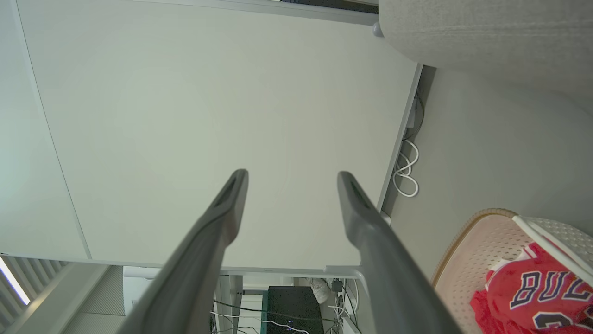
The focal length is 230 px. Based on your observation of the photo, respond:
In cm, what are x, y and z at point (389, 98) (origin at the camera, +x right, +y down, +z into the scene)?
(30.7, -21.4, 72.3)

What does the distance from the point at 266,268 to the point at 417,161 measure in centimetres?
76.1

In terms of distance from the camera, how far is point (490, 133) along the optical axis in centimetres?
51.8

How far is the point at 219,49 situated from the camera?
63.2 cm

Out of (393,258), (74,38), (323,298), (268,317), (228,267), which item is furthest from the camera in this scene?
(268,317)

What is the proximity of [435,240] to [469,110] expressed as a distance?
15.12 inches

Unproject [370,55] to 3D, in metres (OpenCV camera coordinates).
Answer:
(0.227, -0.325, 0.667)

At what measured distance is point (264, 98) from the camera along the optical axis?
0.70 metres

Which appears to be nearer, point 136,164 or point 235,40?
point 235,40

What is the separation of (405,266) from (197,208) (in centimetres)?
88.8

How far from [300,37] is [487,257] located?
0.69 m

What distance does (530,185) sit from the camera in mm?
424

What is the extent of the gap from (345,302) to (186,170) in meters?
1.19

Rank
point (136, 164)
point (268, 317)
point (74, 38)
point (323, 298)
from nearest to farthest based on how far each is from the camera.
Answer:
point (74, 38)
point (136, 164)
point (323, 298)
point (268, 317)

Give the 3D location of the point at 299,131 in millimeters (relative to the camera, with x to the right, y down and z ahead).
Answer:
(16, -113, 748)

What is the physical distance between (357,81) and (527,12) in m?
0.57

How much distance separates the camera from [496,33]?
0.574 feet

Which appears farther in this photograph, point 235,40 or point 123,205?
point 123,205

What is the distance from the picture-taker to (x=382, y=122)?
75.5cm

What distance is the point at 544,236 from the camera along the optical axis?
0.27 meters

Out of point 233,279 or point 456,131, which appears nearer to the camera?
point 456,131

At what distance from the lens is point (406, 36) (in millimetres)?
313

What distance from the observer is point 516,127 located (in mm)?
458
